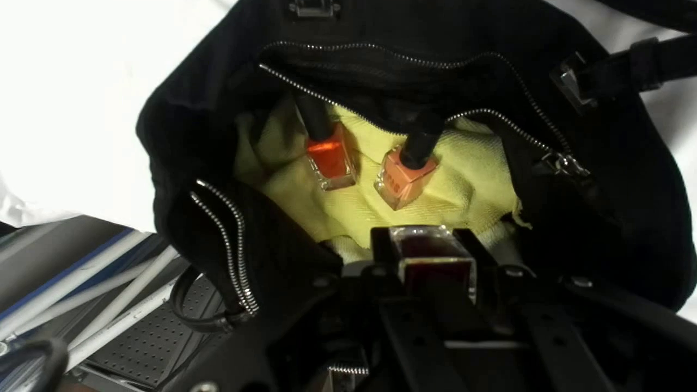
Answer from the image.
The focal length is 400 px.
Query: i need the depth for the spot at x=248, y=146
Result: about 308mm
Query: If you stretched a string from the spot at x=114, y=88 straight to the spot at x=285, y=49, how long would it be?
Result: about 259mm
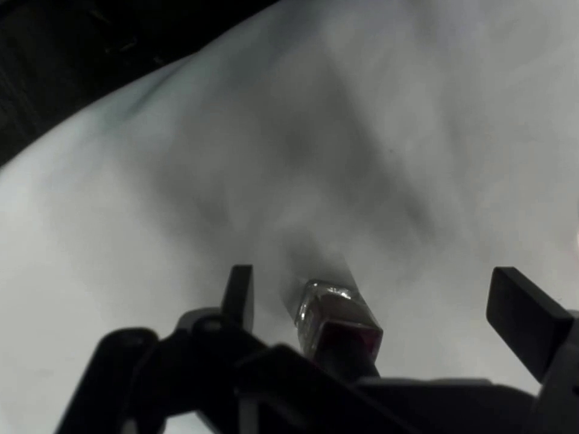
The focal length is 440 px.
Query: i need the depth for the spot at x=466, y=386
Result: about 95mm
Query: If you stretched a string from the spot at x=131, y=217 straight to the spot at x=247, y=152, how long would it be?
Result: about 60mm
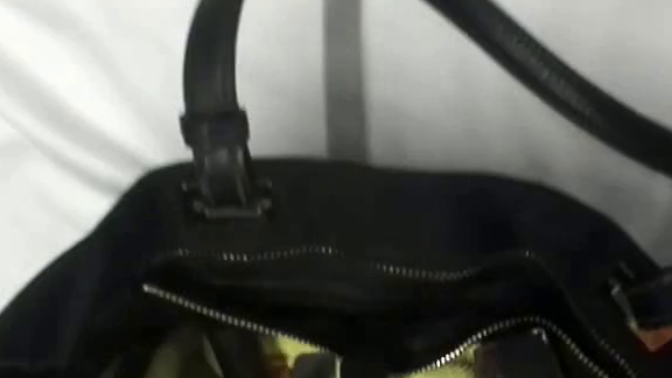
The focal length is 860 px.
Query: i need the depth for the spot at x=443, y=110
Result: about 324mm
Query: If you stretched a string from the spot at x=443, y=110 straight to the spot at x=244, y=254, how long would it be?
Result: about 99mm
